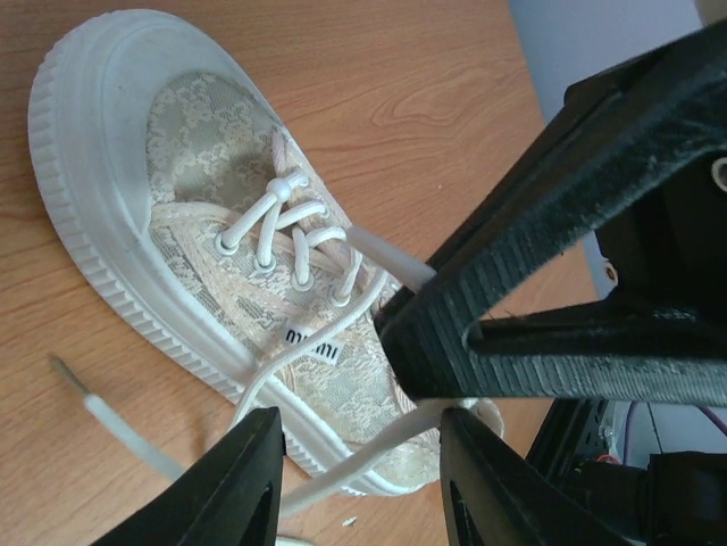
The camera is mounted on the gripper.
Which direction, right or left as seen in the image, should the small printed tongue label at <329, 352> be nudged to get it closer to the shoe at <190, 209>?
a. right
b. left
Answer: b. left
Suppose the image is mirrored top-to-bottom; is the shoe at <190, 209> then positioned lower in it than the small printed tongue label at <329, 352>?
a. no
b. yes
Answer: b. yes
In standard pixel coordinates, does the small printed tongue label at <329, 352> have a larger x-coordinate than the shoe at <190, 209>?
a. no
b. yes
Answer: b. yes
